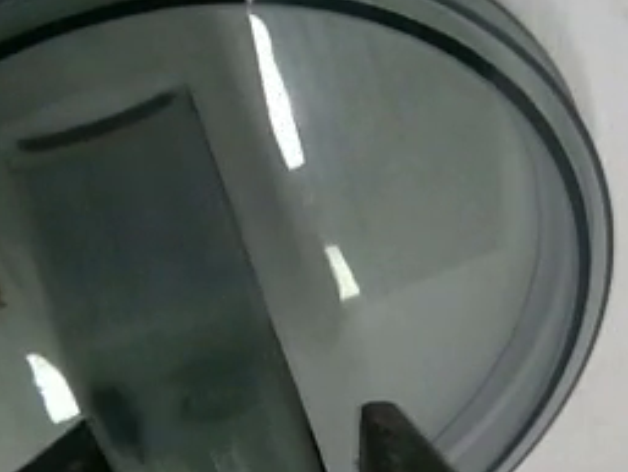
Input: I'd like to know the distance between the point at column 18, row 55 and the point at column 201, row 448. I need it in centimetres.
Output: ~5.8 centimetres.
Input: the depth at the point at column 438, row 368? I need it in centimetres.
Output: ~18.9 centimetres.
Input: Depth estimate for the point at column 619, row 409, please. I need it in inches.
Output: ~8.5 inches.
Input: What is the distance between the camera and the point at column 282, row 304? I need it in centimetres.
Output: ~16.8 centimetres.
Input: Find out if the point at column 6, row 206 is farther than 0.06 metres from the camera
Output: Yes.
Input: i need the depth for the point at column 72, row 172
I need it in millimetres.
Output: ~112 millimetres.
